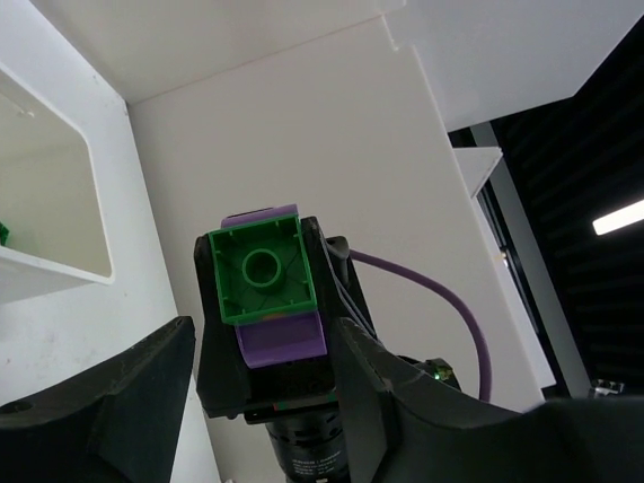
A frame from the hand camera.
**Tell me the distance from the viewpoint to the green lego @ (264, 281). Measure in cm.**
15.8

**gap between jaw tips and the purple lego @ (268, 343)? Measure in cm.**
2.2

